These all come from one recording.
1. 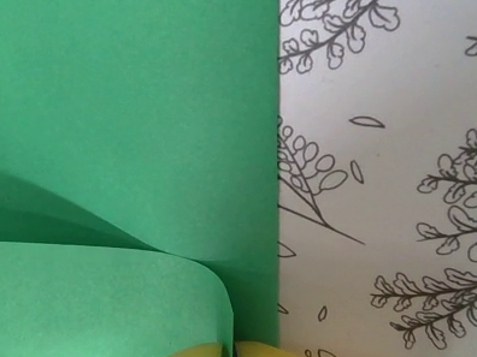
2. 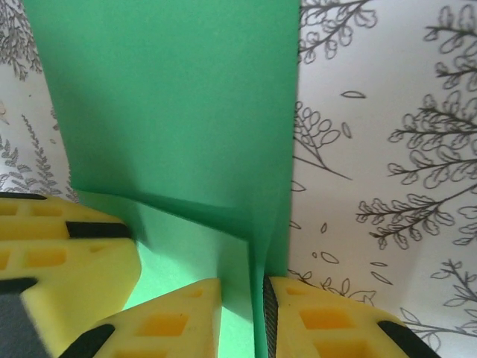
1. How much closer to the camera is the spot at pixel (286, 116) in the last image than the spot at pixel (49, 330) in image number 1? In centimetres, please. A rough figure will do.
4 cm
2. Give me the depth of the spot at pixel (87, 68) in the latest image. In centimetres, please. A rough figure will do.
approx. 10 cm
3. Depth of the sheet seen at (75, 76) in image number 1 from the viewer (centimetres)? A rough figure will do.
approx. 9 cm
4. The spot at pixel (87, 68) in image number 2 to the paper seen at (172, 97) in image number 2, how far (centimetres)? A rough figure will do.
approx. 4 cm
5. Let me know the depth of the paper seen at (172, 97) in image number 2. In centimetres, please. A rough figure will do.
approx. 8 cm
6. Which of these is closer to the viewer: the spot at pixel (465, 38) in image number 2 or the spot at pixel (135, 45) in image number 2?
the spot at pixel (465, 38) in image number 2
